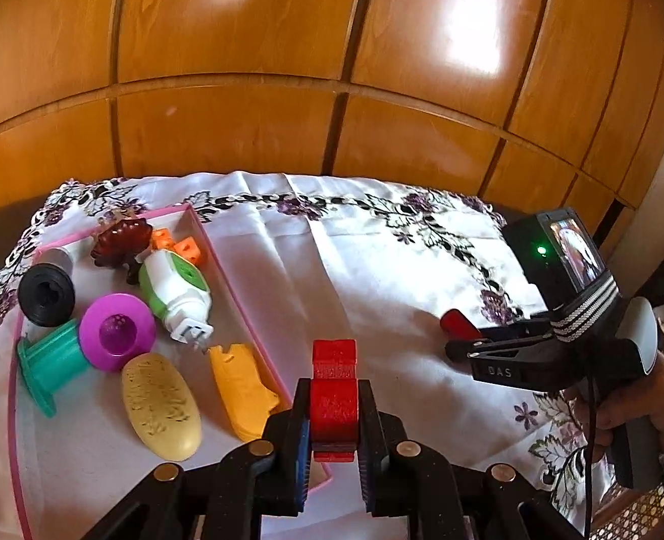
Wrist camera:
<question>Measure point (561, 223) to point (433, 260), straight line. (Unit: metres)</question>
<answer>0.226</answer>
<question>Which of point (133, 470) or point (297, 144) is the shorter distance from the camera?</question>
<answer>point (133, 470)</answer>
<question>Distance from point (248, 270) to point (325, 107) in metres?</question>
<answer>0.349</answer>
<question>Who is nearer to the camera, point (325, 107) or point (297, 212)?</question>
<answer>point (297, 212)</answer>
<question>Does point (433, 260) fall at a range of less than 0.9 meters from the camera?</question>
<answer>yes</answer>
